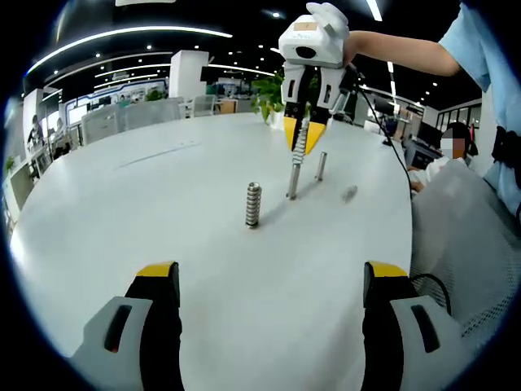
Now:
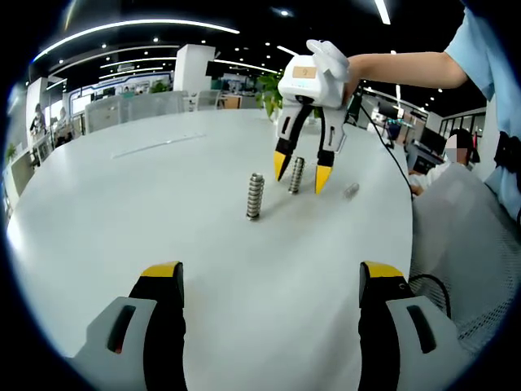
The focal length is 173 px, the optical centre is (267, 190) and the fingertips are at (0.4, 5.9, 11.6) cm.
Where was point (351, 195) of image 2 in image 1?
[349, 197]
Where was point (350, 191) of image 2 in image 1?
[348, 193]
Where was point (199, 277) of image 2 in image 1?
[199, 285]
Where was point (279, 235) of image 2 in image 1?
[278, 242]
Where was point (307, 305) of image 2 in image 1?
[308, 309]
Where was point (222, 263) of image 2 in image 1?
[222, 272]
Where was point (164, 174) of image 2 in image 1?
[163, 185]
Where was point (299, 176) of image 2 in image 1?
[296, 182]
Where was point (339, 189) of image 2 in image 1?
[336, 192]
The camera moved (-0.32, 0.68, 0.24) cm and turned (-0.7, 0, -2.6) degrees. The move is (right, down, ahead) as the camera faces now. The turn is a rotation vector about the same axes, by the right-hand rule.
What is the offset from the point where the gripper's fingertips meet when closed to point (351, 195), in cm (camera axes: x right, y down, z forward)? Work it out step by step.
Same point in image 1: (349, 197)
Lens distortion: small
Corrected for the turn = (349, 197) rotated by (0.7, 0, 2.6) degrees = (349, 199)
Shift in y = 199 − 195 = 4 px, too small to triangulate
Depth ≈ 29.3 cm
Right of the camera ≈ 15.6 cm
Down from the camera ≈ 0.9 cm
From the fingertips = (right, down, depth) − fingertips = (15.6, 0.9, 29.3) − (0.4, 5.9, 11.6) = (15.2, -5.0, 17.7) cm
Would closing now pinch that exact spot? no
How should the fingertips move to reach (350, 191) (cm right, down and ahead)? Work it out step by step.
Same point in image 1: (348, 193)
Lens distortion: small
Corrected for the turn = (348, 193) rotated by (0.7, 0, 2.6) degrees = (348, 195)
Shift in y = 195 − 191 = 4 px, too small to triangulate
Depth ≈ 28.5 cm
Right of the camera ≈ 14.9 cm
Down from the camera ≈ 0.1 cm
From the fingertips = (right, down, depth) − fingertips = (14.9, 0.1, 28.5) − (0.4, 5.9, 11.6) = (14.5, -5.8, 16.9) cm
Would closing now pinch that exact spot? no
